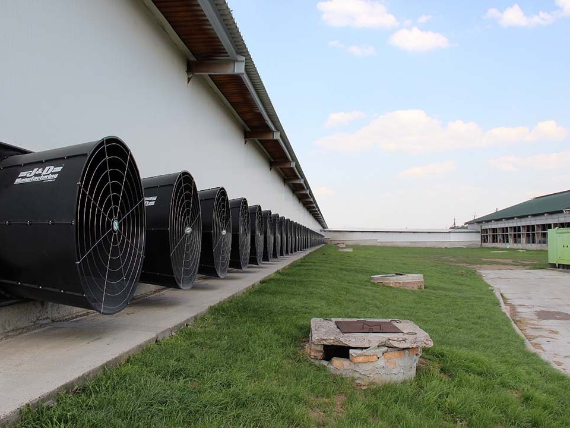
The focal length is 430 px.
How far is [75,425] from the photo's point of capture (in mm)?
2283

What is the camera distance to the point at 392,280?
10.6 m

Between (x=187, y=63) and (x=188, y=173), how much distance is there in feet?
13.0

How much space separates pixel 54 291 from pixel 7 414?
1.29m

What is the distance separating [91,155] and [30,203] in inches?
22.9

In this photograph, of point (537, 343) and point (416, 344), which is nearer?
point (416, 344)

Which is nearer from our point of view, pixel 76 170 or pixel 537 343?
pixel 76 170

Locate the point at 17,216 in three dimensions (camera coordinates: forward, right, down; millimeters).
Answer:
(3346, -2083, 17)

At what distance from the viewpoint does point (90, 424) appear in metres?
2.33

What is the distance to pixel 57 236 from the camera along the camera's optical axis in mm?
3192

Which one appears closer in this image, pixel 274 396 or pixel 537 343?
pixel 274 396

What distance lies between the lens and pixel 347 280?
10.8 metres

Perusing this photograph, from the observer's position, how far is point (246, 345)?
405cm

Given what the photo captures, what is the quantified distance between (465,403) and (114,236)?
3.47 m

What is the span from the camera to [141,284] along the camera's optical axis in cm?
640

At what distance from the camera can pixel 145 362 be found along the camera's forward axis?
3338 mm

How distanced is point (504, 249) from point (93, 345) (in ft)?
154

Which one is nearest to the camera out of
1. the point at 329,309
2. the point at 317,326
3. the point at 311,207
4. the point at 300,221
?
the point at 317,326

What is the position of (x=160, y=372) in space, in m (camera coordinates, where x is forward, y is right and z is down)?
(3.16, -0.92, 1.17)

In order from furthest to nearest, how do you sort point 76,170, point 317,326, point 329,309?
point 329,309 → point 317,326 → point 76,170

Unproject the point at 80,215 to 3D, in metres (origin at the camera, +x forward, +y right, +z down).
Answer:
(3.66, -1.74, 0.01)

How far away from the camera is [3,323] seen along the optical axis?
3.76 metres

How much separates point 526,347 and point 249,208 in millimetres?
6527
